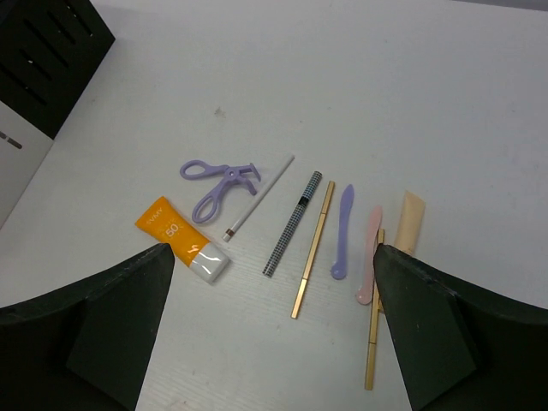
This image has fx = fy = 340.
What's the horizontal offset of the beige tube at (413,205) from the tool tip in this view in m? Answer in a sentence.
=> Centering the tool tip on the beige tube at (413,205) calls for a sideways translation of 0.148 metres right.
Along the gripper's pointing direction, would the beige tube at (413,205) lie beyond a 0.07 metres advance?
=> Yes
Hey, is the white pencil at (231,231) within 0.1 metres of your fingertips right now?
=> No
